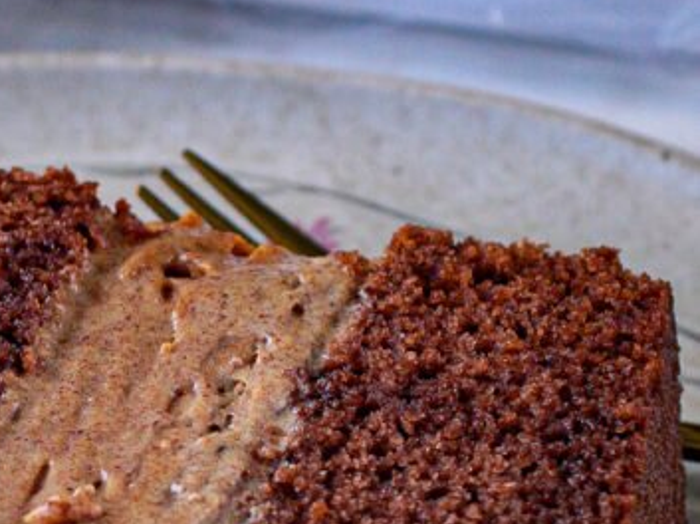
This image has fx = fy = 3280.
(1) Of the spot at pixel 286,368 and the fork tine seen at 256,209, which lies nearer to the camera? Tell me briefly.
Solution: The spot at pixel 286,368.
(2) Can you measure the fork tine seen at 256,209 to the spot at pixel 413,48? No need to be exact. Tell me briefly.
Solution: Roughly 9 cm in a straight line.
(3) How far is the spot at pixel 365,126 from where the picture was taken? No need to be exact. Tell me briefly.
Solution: About 34 cm.
